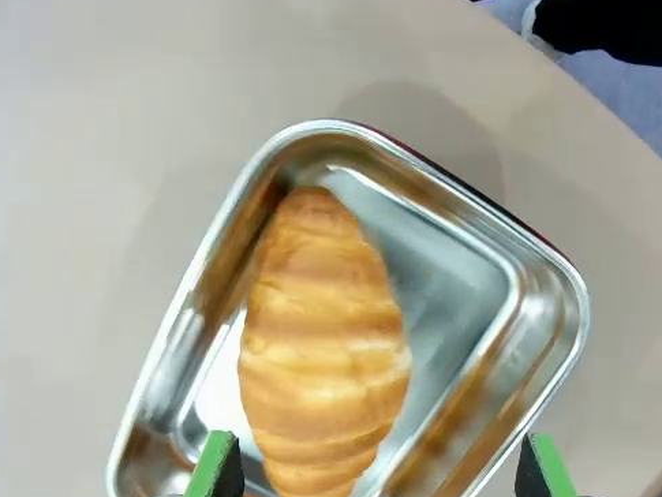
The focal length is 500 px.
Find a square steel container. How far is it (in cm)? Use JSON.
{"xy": [543, 322], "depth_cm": 18.3}
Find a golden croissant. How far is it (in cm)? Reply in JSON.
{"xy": [321, 348], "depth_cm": 17.1}
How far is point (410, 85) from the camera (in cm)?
18.9
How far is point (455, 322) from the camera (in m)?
0.212
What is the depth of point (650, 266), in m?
0.210
